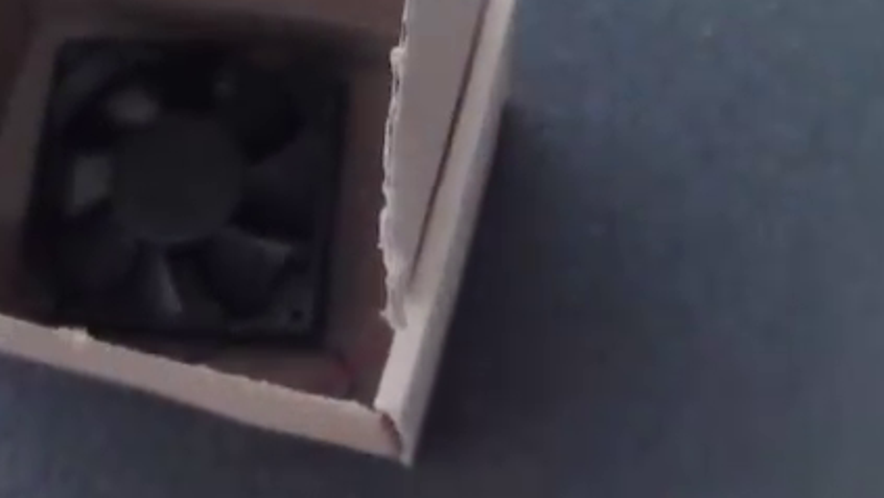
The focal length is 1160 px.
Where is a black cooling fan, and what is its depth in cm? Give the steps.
Position in the image: (189, 155)
Edges: (36, 178), (334, 200)
Size in the image = √((334 - 36)² + (200 - 178)²) = 299 px
Actual size ≈ 9.4 cm
Distance = focal length × actual size / size in the image = 1160 × 9.4 / 299 = 36.5 cm
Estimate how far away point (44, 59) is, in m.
0.378
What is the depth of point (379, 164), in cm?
35.9
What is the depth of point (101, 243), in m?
0.346
